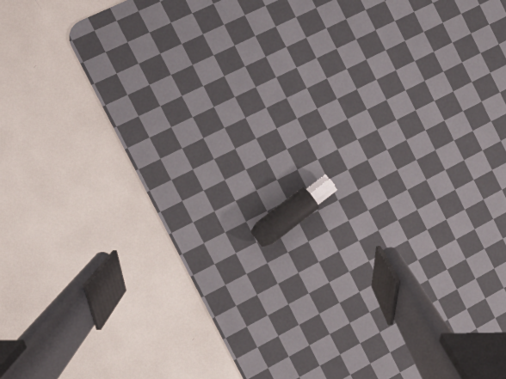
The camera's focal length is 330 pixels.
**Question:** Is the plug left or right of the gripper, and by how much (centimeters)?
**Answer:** right: 1.9 centimeters

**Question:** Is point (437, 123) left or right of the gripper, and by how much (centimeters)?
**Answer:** right: 11.5 centimeters

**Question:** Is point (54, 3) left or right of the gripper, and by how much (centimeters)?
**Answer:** left: 12.2 centimeters

